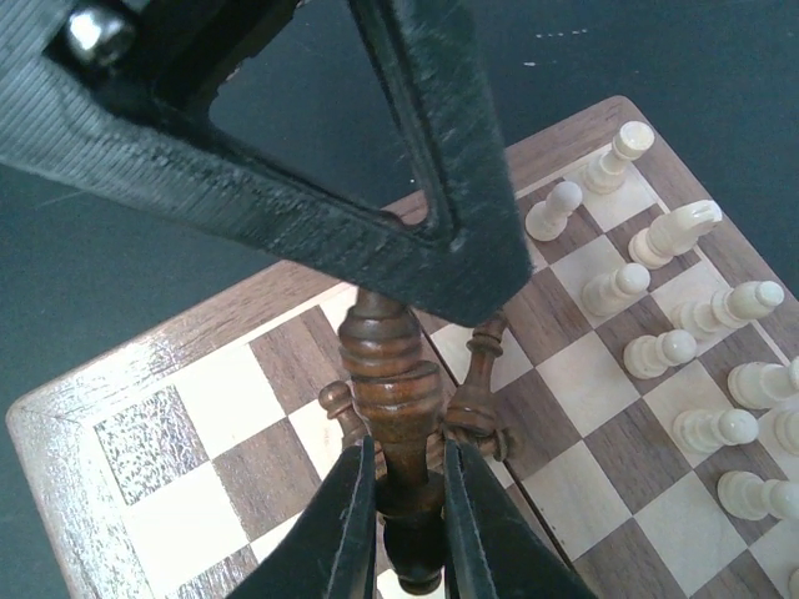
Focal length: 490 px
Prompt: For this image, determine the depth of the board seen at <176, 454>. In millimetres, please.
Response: It's 167mm away.

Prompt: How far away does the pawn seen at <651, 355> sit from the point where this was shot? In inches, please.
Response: Close to 6.9in.

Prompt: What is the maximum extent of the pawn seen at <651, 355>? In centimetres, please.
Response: 2.7cm end to end.

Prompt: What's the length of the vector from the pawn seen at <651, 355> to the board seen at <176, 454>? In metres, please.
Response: My estimate is 0.172m.

